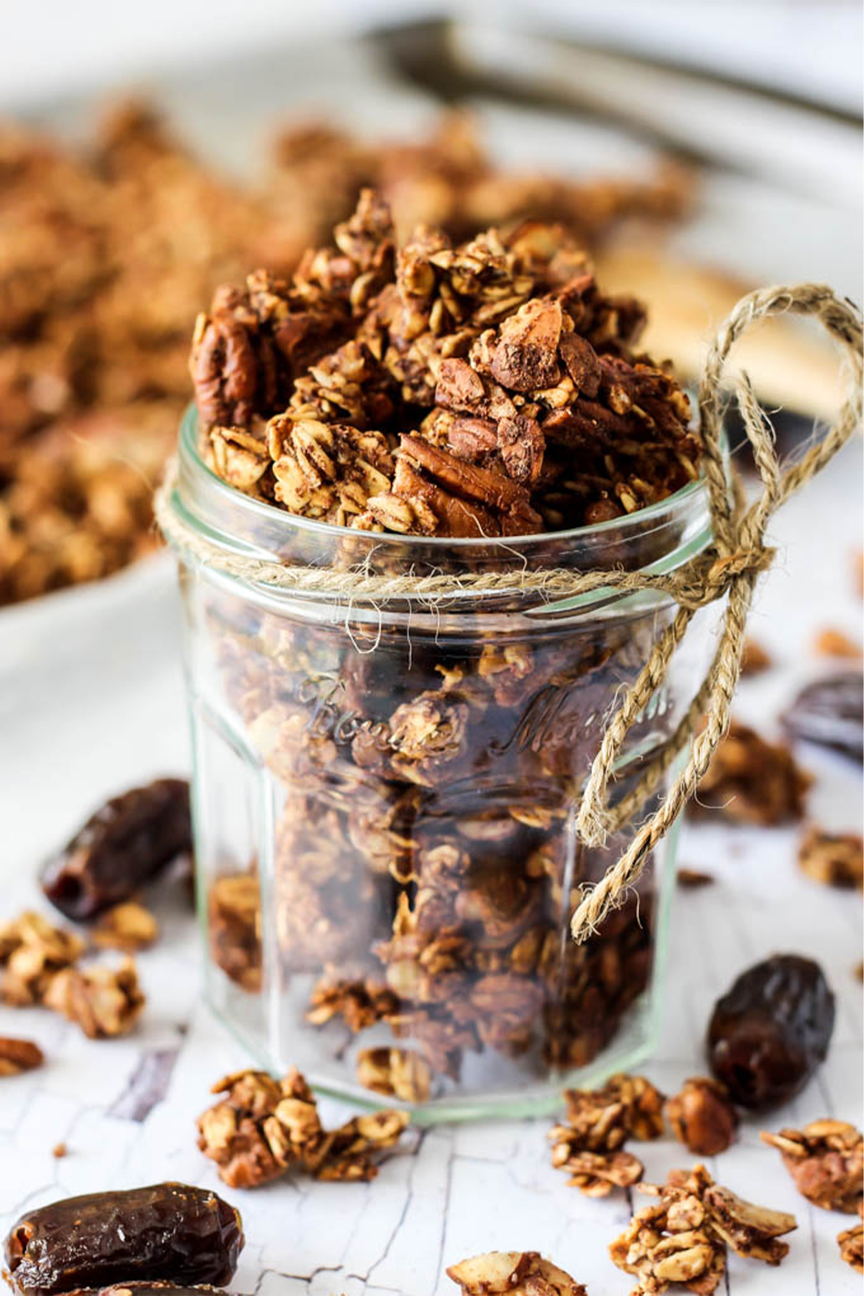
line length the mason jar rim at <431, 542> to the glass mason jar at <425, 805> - 44 millimeters
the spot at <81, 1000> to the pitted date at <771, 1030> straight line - 114 millimeters
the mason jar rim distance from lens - 316 millimeters
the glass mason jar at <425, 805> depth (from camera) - 337 millimeters
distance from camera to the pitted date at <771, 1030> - 359 millimeters
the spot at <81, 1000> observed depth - 379 millimeters
